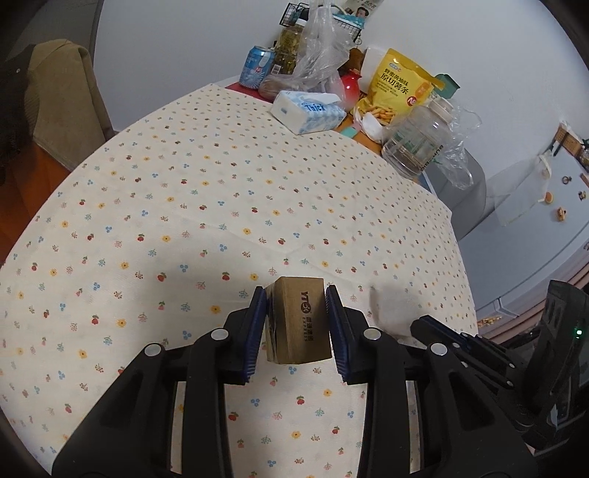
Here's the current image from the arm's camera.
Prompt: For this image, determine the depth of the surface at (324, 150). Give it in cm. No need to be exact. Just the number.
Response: 40

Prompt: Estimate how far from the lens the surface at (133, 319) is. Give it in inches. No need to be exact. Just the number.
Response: 5

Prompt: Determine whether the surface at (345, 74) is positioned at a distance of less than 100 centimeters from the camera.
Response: yes

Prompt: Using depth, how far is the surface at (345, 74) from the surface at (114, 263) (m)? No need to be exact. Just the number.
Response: 0.70

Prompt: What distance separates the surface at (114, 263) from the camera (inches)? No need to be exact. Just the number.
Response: 6

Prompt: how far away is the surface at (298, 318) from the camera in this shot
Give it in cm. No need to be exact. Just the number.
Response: 11

